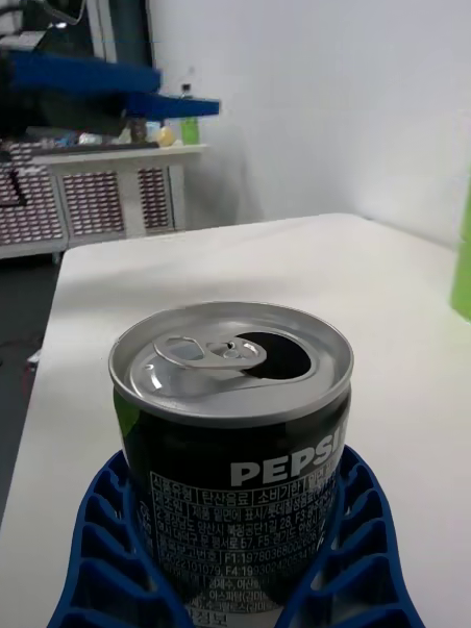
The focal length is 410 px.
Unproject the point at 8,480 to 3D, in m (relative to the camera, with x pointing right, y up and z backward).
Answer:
(-0.725, -0.534, -1.292)

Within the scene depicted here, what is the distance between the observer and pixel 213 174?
202.1cm

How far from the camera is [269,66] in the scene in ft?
3.905

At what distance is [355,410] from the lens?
1.030 ft

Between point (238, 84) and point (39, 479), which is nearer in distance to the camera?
point (39, 479)

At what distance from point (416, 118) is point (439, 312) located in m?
0.408

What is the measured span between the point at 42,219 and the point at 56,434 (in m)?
3.310

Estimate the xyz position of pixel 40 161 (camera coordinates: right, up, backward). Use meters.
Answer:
(-0.630, 0.492, -1.303)

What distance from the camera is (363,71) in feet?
2.601

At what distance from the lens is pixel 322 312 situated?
46.9cm

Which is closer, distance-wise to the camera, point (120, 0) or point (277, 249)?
point (277, 249)

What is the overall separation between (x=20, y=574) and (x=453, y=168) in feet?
2.349

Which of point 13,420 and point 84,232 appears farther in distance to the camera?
point 84,232

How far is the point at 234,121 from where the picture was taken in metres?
1.567

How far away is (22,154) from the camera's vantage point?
296.1 centimetres

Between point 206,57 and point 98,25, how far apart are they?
1854mm

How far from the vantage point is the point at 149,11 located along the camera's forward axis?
3.035 metres

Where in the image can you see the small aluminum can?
[233,444]
